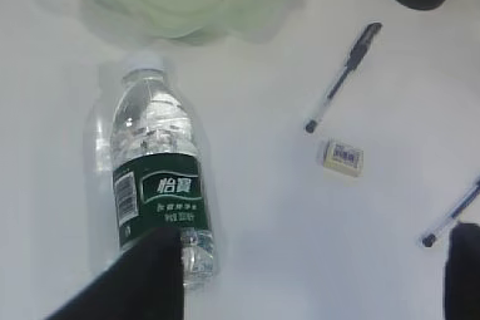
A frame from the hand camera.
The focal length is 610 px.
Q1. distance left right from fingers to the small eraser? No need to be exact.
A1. Best guess: 28mm to the right.

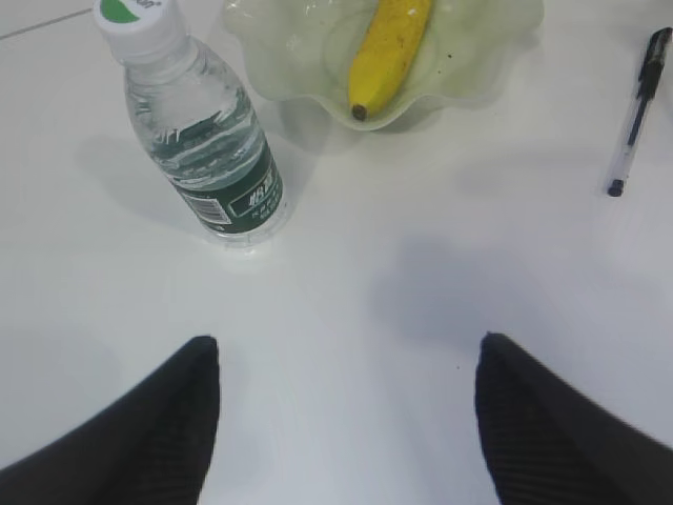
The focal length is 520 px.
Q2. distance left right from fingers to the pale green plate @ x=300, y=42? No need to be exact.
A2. Best guess: 34mm to the left.

